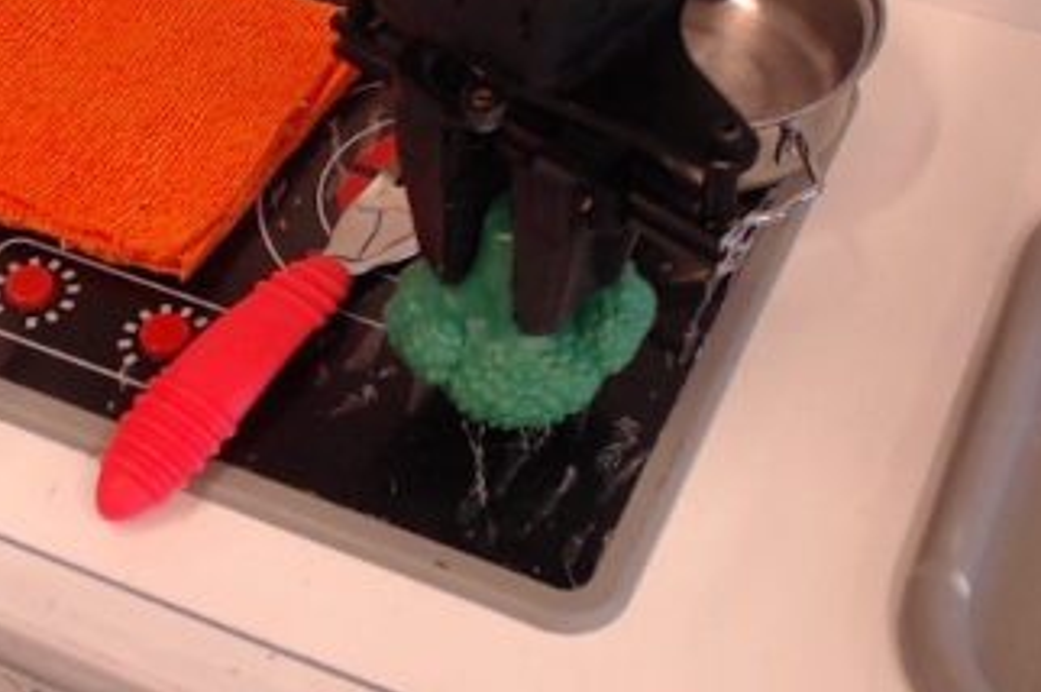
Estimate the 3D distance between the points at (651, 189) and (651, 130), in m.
0.018
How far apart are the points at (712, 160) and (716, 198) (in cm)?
1.3
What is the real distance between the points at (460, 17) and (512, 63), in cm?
1.4
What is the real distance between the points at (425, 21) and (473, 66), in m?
0.016
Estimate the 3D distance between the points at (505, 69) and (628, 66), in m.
0.023
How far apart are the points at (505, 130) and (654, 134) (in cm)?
4.5
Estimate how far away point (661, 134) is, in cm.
35.3
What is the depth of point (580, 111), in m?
0.361
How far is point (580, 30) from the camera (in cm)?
36.0
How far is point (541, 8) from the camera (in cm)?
35.0
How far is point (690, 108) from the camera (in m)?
0.358
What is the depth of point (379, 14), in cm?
40.9
